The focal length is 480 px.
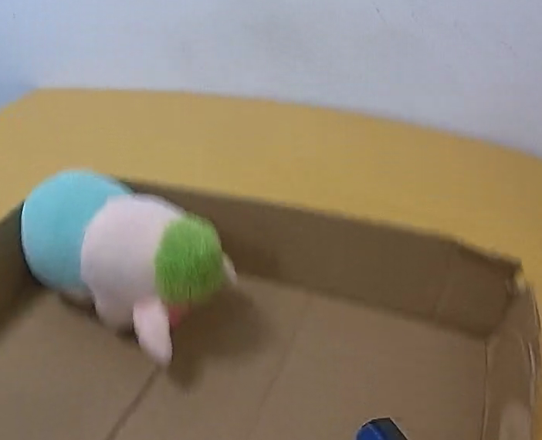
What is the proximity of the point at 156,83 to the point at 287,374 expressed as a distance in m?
0.744

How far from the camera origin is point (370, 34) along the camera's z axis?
769 mm

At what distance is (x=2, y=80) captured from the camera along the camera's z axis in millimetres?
1016

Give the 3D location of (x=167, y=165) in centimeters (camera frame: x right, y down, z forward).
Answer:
(-13.9, -7.6, 63.8)

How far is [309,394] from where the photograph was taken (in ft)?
1.097

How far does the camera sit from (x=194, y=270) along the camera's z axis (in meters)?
0.345

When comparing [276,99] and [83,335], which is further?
[276,99]

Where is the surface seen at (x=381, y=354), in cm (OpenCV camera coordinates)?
(9.3, 10.5, 37.0)

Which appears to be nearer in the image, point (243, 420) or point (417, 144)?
point (243, 420)

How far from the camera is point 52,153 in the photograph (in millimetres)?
682

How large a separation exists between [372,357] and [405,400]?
0.156ft

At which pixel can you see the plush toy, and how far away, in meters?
(125, 256), 0.344 meters

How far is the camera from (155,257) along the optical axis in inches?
13.37

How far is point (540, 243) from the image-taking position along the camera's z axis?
1.738 ft

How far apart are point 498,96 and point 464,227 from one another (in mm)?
355

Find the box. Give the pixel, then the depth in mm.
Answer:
(507,291), 362 mm

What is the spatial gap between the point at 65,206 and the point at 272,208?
0.173 m

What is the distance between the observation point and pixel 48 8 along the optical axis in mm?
882

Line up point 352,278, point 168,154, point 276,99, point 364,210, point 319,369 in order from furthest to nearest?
point 276,99 → point 168,154 → point 364,210 → point 352,278 → point 319,369
